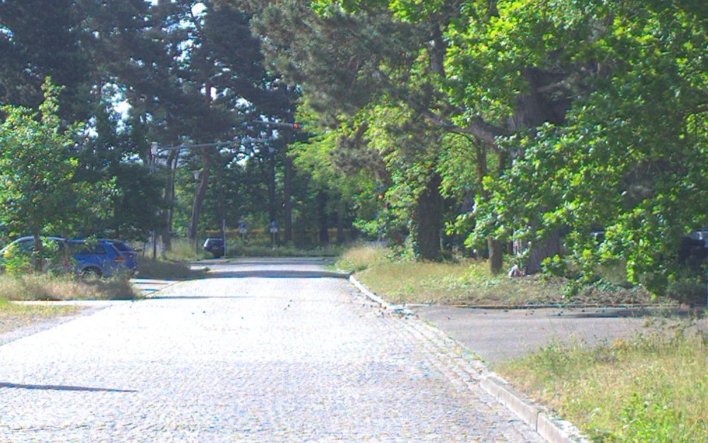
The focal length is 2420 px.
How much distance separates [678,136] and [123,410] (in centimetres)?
890

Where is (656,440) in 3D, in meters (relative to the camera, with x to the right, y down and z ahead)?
(1.85, 1.33, 14.88)

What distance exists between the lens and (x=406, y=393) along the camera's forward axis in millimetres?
23165

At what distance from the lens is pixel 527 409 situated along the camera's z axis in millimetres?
21832

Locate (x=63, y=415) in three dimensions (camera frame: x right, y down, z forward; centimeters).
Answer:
(-235, 156, 1951)

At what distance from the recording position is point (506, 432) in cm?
1926

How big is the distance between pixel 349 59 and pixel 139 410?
82.9 ft

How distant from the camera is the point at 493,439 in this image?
18.5m

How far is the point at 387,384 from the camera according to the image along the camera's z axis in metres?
24.6

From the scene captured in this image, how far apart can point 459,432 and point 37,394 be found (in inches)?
189

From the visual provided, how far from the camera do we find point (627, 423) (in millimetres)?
16941

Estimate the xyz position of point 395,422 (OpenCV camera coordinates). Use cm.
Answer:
(34, 162, 1963)

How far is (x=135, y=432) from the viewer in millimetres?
18245

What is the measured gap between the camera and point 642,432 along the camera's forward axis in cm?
1605

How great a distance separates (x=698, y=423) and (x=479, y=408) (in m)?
6.18

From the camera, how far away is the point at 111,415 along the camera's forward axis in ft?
64.1
